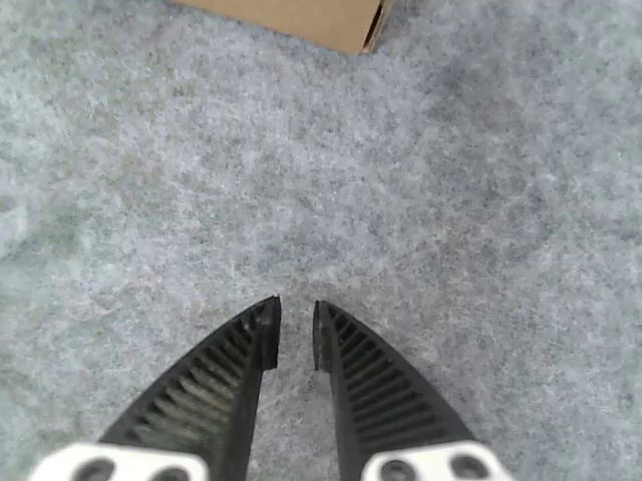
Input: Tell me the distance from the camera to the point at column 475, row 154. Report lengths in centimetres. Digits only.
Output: 14.7
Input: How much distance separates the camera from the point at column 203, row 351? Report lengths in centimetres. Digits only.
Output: 10.4
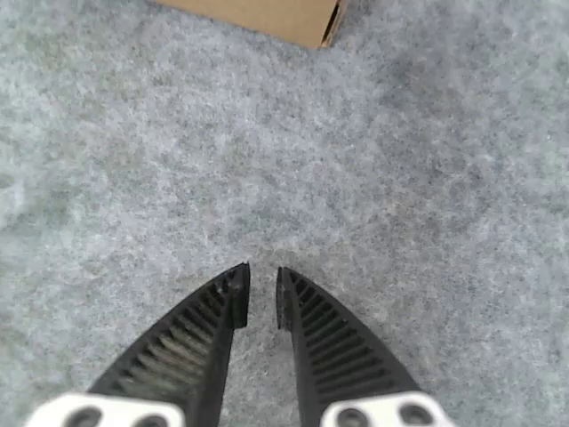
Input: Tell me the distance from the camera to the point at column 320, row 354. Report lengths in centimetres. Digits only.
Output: 9.3
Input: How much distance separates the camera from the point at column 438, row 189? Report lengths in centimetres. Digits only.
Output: 14.6
